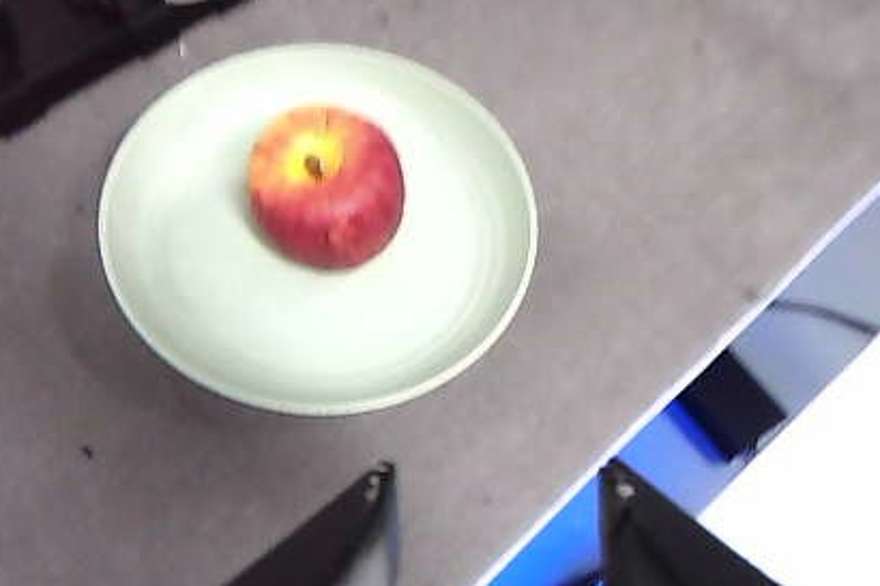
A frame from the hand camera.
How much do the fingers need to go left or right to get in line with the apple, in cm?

left 7.4 cm

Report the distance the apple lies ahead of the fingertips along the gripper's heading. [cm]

approximately 29.4 cm

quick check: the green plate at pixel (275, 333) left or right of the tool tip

left

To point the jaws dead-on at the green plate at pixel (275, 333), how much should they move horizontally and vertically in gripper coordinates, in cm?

left 10.2 cm, then down 10.0 cm

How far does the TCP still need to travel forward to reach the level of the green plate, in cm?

approximately 29.8 cm

